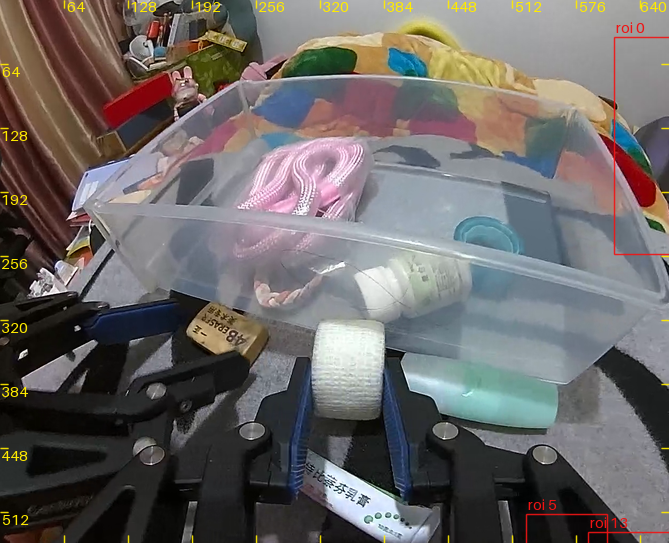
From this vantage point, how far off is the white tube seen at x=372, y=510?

9.1 cm

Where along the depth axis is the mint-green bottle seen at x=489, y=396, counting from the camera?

11.1 cm

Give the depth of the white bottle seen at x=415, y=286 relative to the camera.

10.2 cm

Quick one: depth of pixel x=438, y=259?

8.8 cm

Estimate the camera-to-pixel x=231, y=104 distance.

22.4 cm

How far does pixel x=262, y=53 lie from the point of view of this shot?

151.8 cm

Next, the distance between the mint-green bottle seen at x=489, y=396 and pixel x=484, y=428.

1.6 cm

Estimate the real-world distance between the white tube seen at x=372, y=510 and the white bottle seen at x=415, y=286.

7.9 cm

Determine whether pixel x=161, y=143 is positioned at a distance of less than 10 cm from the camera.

no

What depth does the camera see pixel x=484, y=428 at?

11.4 cm

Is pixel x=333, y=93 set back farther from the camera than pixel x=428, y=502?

yes

